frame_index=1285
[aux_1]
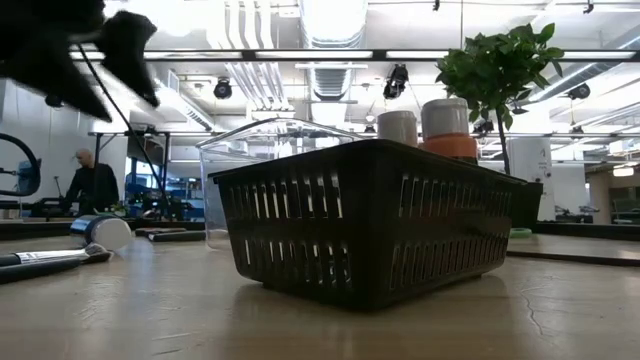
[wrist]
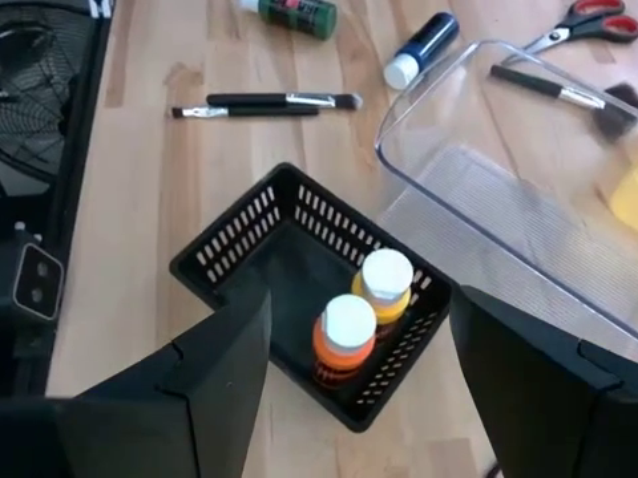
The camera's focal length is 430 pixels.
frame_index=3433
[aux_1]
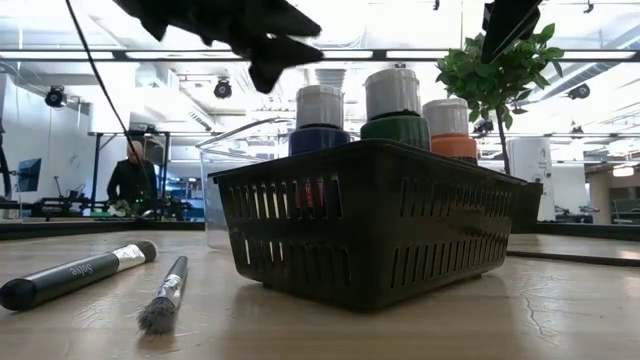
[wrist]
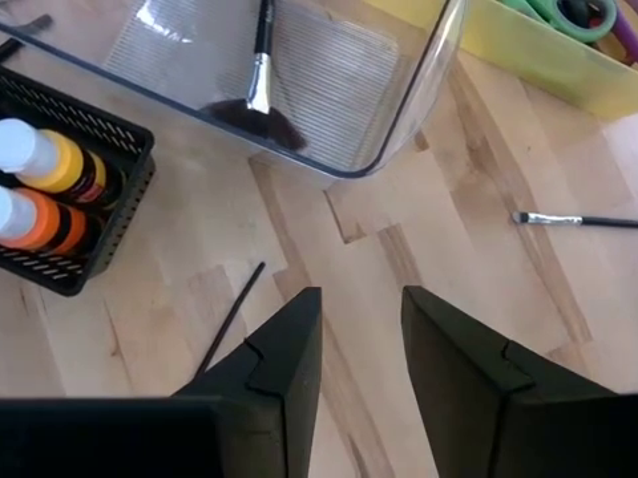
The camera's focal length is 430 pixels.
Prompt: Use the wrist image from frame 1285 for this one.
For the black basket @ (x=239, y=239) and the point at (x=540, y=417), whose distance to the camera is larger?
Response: black basket @ (x=239, y=239)

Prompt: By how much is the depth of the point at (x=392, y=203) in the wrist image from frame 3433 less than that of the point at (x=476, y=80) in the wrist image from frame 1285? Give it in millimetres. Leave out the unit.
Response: 114

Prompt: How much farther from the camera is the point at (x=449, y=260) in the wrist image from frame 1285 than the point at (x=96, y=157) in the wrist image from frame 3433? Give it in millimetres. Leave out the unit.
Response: 65

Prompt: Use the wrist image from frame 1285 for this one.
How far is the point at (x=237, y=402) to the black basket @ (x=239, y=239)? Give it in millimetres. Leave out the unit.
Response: 241

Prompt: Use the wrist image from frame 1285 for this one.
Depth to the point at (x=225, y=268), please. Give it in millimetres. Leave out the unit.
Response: 319

